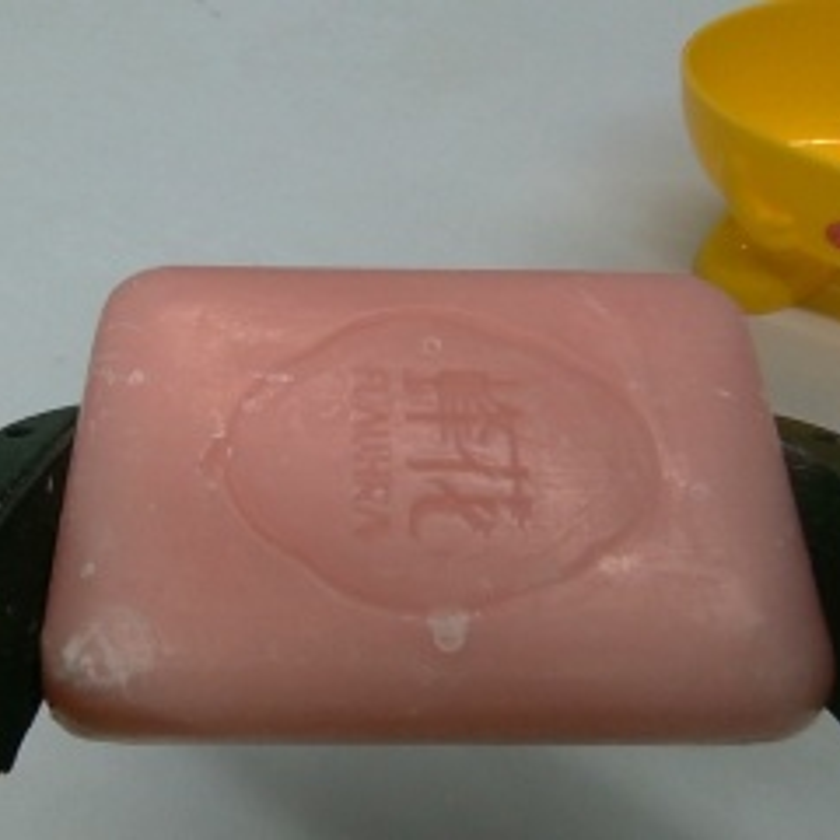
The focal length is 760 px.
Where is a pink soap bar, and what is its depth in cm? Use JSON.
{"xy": [432, 530], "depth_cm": 7.4}
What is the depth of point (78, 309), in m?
0.231
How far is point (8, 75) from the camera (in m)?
0.302
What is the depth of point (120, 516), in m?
0.075
